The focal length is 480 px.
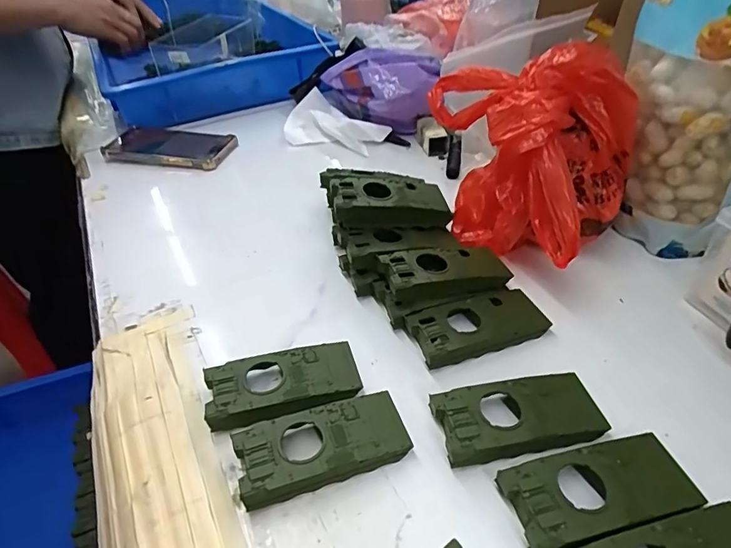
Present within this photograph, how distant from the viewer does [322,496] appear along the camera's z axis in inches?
11.38

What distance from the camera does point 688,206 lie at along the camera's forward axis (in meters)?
0.412

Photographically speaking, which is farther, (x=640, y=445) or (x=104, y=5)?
(x=104, y=5)

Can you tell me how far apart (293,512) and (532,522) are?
5.27 inches

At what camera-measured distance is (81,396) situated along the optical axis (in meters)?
0.652

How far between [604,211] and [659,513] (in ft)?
0.785

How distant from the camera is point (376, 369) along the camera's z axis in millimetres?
355

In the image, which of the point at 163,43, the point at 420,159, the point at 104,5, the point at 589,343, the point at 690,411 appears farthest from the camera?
the point at 163,43

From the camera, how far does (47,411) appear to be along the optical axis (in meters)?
0.643

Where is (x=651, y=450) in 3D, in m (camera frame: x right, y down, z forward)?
(0.171, 0.106, 0.287)

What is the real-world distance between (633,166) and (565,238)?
128 millimetres

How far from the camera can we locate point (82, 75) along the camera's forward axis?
89.6cm

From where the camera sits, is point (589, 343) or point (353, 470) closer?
point (353, 470)

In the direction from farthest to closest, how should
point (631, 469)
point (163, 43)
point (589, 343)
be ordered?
point (163, 43), point (589, 343), point (631, 469)

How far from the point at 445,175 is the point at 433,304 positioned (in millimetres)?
248

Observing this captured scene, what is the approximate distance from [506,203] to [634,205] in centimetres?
13.9

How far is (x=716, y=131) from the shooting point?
14.53 inches

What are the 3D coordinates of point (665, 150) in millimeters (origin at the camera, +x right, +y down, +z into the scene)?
(252, -104, 401)

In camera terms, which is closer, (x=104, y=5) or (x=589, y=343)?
(x=589, y=343)

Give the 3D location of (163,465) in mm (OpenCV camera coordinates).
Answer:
(-126, 120, 299)

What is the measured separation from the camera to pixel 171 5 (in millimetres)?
1034

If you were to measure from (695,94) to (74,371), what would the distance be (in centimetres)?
75.1

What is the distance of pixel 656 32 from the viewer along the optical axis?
406mm
